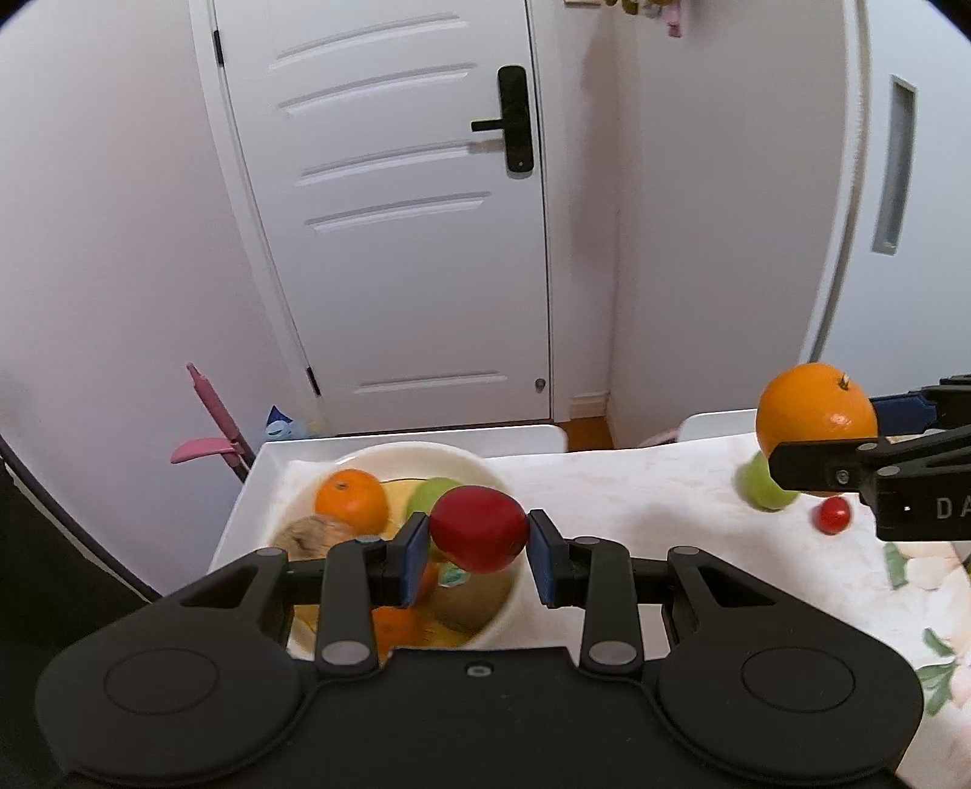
(1) Against the red fruit at (480,527), is the green fruit at (760,486) farther from or nearer to the camera? Pick farther or closer.
A. farther
B. closer
Solution: A. farther
(2) In image coordinates, is the green fruit at (760,486) located right or left of the red fruit at (480,527)?
A. left
B. right
Solution: B. right
(3) Would a person carrying the small orange at (352,497) over to the green fruit at (760,486) have to move it toward the right or the left side of the photo?
A. right
B. left
Solution: A. right
(4) Does the red fruit at (480,527) stay within the width that fits between gripper fingers opened to 1.3 centimetres?
A. No
B. Yes
Solution: A. No
(5) To be at the red fruit at (480,527), must the small orange at (352,497) go farther from the camera or closer to it?
A. closer
B. farther
Solution: A. closer
